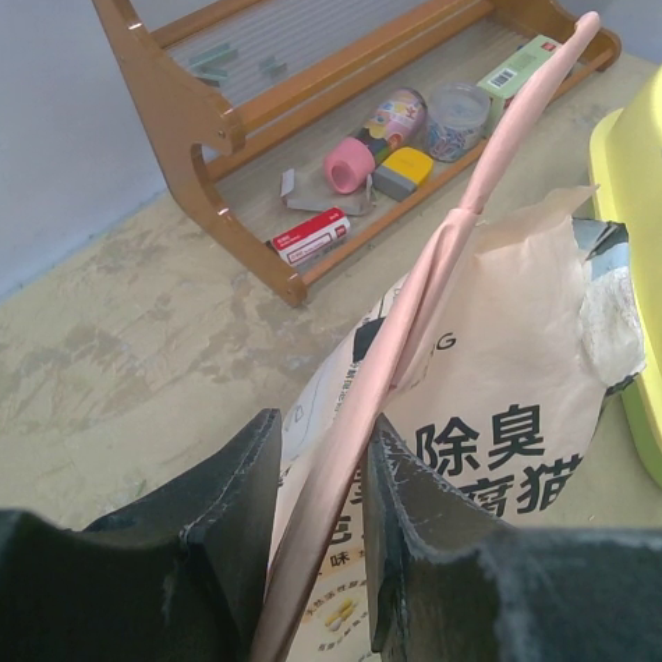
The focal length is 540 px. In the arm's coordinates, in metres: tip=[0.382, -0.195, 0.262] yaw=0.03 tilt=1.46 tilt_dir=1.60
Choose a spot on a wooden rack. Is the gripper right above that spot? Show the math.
Wooden rack: at (184, 112)
Where the gripper would land: (359, 592)
Offset right in the image ≈ -0.111 m
Offset up in the image ≈ 0.280 m
Image right, in the arm's axes = (cos(yaw), sin(yaw)) = (cos(0.03), sin(0.03)) = (1.000, 0.030)
Image up, in the arm's axes = (-sin(yaw), cos(yaw)) = (-0.030, 1.000)
Move = offset right × image right + offset up × image up = -0.111 × (1.000, 0.030) + 0.280 × (-0.030, 1.000) = (-0.119, 0.277) m
Goal = tip + move = (0.382, -0.195) + (-0.119, 0.277) = (0.263, 0.082) m
Length of the move = √((-0.119)² + 0.277²) = 0.301 m
Lined up (within 0.02 m)? 0.301 ≥ 0.02, so no
